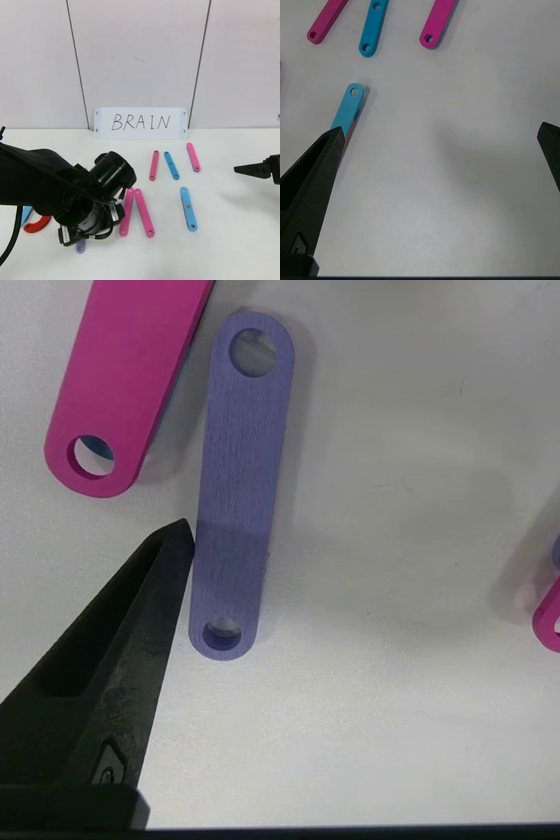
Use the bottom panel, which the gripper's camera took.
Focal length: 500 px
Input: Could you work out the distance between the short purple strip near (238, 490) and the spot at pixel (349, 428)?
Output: 31mm
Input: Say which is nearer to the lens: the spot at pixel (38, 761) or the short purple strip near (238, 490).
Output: the spot at pixel (38, 761)
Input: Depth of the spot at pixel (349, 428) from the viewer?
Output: 122mm
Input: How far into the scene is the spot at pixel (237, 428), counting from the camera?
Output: 119mm
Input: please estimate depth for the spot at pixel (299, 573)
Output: 138mm
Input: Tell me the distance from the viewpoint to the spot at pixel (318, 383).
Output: 119mm
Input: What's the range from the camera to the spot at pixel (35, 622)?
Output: 144mm
